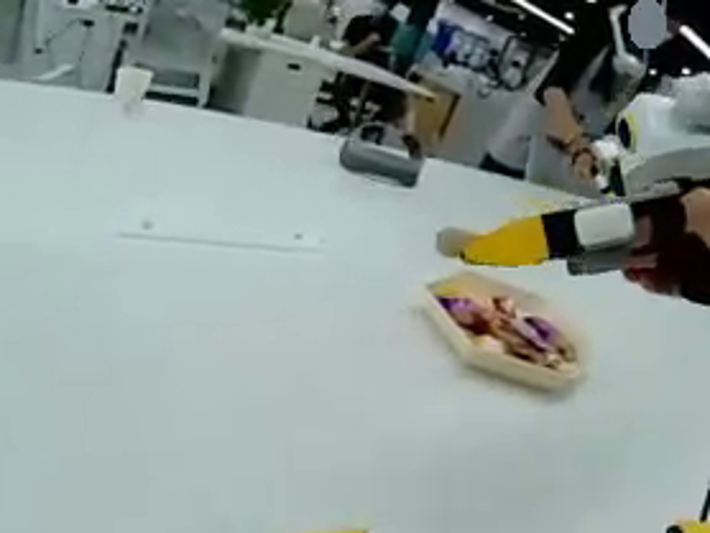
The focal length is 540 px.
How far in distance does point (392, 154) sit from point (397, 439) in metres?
0.739

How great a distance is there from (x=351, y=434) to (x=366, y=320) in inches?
7.00

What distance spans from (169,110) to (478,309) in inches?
31.21

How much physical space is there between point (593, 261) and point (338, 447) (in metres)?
0.223

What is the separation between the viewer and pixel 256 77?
9.304ft

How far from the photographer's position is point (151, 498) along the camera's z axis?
29.4 cm

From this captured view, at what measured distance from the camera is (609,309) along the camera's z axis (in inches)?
32.29

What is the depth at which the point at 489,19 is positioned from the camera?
5438mm

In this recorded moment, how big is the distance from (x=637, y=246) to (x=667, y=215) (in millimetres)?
26

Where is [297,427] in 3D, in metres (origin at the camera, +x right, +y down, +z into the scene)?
(-0.047, 0.117, 0.392)

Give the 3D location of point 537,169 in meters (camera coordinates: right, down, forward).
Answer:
(0.585, -0.322, 1.677)

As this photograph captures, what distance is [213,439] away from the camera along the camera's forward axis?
35.5 cm

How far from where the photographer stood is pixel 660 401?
22.82 inches

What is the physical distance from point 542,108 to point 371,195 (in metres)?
0.958

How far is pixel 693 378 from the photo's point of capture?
2.192 ft

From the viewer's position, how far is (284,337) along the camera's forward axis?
48.9 centimetres

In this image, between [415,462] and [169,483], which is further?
[415,462]

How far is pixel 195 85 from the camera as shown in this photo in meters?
2.734

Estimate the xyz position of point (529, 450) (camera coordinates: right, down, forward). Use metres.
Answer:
(0.147, 0.162, 0.437)

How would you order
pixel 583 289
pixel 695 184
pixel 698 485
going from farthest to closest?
pixel 583 289 → pixel 698 485 → pixel 695 184

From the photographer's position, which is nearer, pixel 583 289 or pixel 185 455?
pixel 185 455

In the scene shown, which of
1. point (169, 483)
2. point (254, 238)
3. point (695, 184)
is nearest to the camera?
point (695, 184)

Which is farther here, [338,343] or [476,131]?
[476,131]
